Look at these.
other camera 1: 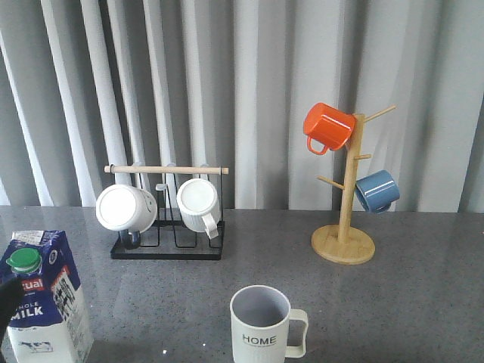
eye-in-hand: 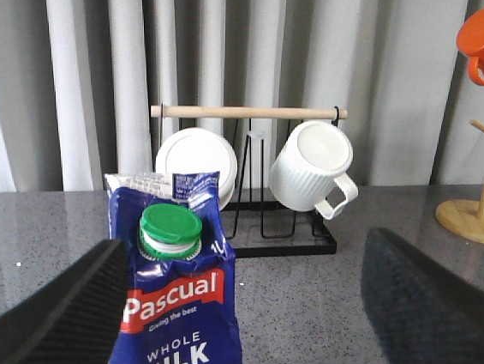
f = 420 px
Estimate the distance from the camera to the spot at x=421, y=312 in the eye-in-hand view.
83 mm

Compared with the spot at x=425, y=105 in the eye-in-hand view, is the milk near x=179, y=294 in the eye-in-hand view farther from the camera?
No

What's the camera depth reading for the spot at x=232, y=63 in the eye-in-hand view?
648 mm

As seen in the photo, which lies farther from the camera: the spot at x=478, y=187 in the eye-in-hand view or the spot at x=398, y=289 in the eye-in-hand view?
The spot at x=478, y=187 in the eye-in-hand view

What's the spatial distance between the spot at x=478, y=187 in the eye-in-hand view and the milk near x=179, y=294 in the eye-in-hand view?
733 mm

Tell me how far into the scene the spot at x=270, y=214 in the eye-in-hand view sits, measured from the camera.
629 mm

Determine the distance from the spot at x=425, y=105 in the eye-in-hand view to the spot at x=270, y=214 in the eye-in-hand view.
330 mm

